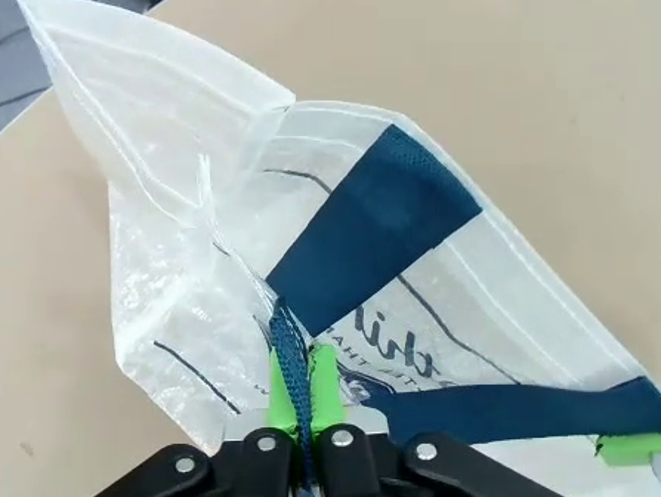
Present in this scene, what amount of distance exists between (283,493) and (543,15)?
1.662ft

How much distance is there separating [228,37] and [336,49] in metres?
0.086

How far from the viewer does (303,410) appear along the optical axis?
0.399ft

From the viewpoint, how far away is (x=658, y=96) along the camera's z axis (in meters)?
0.486

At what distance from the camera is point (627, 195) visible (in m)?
0.457

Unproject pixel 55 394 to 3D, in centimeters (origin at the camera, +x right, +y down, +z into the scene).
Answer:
(-19.5, 10.4, 33.6)

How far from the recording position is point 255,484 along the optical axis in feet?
0.303

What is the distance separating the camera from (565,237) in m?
0.434

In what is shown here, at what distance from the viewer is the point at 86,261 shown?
1.152 feet

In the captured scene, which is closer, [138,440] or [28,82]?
[138,440]

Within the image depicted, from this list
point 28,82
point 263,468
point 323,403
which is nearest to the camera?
point 263,468

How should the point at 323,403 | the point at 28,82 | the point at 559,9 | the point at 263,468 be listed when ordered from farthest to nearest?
the point at 28,82 > the point at 559,9 > the point at 323,403 > the point at 263,468

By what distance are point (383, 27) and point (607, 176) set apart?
24.7cm

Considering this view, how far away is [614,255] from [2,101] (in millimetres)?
1382

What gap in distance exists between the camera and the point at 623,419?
0.174 meters

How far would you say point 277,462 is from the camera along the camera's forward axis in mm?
99

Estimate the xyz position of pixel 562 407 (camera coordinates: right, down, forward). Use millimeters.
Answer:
(88, 60, 184)

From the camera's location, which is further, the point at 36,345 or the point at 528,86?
the point at 528,86

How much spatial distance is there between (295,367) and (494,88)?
0.377 m

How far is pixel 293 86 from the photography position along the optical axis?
39.4 cm

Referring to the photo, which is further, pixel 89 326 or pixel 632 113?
pixel 632 113

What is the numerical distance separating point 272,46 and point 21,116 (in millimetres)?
202

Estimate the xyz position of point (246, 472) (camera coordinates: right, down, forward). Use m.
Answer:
(-0.016, 0.043, 0.096)
